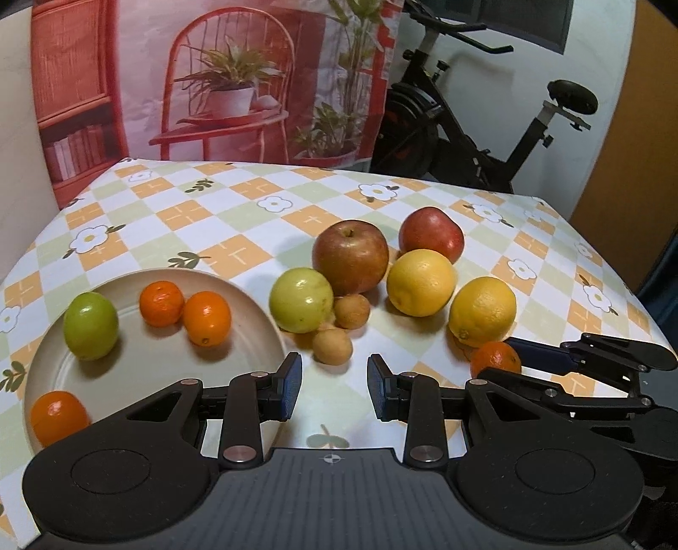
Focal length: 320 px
Pixel (242,146) sits 873 mm from the camera.
Pixel (431,106) sits 1138 mm from the camera.
Pixel (185,66) sits 585 mm from the camera.
Pixel (238,538) sits 36 mm from the camera.
Pixel (358,64) sits 968 mm from the camera.
